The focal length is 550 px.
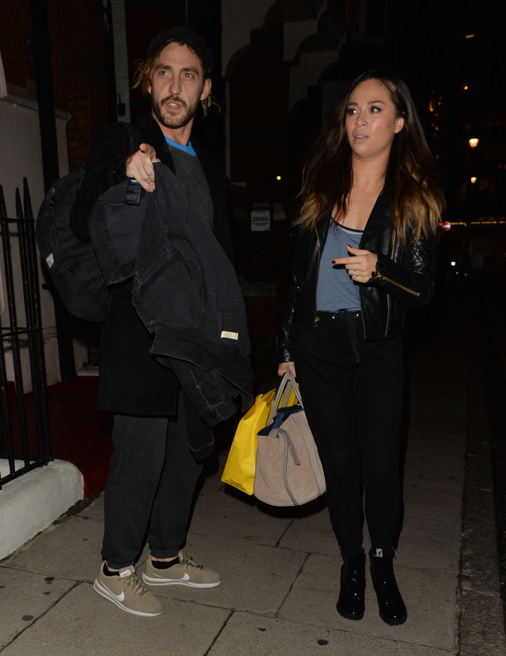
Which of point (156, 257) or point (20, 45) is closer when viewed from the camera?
point (156, 257)

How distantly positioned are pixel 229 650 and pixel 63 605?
2.71 ft

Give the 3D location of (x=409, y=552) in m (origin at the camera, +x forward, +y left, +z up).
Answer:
(3.18, -0.90, -1.29)

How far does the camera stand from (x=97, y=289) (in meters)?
2.30

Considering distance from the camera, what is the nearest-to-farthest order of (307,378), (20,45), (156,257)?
1. (156,257)
2. (307,378)
3. (20,45)

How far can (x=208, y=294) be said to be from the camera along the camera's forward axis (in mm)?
2199

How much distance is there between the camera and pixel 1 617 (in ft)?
8.07

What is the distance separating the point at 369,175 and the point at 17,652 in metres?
2.53

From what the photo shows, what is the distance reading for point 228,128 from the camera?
11.2 m

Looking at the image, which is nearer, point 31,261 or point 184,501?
point 184,501

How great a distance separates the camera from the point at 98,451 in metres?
4.06

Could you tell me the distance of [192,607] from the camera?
8.44ft

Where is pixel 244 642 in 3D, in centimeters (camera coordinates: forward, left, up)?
(233, 3, -133)

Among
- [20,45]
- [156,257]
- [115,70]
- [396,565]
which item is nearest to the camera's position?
[156,257]

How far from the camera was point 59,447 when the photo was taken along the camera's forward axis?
13.5 feet

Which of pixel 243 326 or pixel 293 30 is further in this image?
pixel 293 30

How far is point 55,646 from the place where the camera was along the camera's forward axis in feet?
7.47

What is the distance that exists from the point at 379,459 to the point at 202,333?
3.32 ft

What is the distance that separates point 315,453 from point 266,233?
26.7 ft

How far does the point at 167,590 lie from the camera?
271cm

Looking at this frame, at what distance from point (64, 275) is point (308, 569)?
1.98 meters

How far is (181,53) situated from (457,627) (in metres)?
2.82

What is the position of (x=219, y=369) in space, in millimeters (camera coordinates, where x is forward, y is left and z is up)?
(2182, 132, -164)
